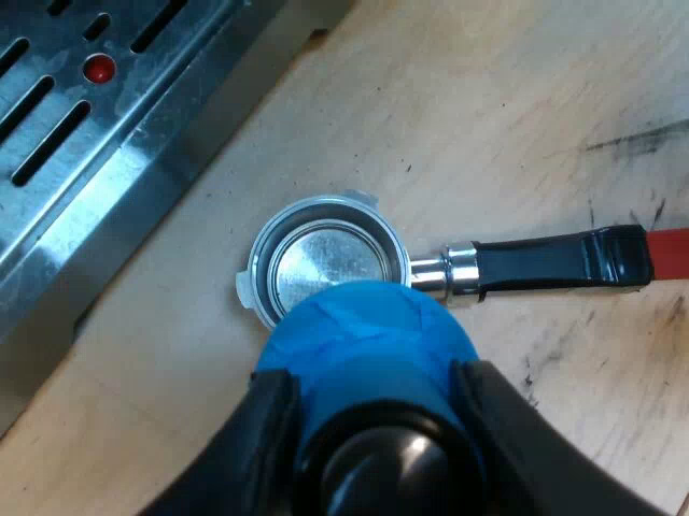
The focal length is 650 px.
proximity winner the metal holder at (323, 269) vs the wooden table at (484, 108)	the metal holder
nearer item, pixel (578, 427) vs the blue tamper at (366, 344)	the blue tamper at (366, 344)
the espresso machine at (97, 161) depth (from camera)	22.1 centimeters
point-to-point distance the wooden table at (484, 108)–the espresso machine at (97, 161)	17.2 centimeters
distance from camera to pixel (566, 59)	31.2 centimeters
